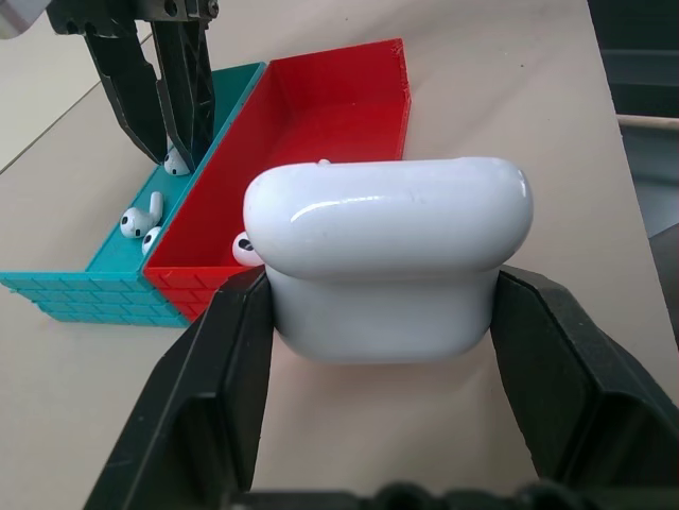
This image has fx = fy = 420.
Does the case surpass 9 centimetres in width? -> No.
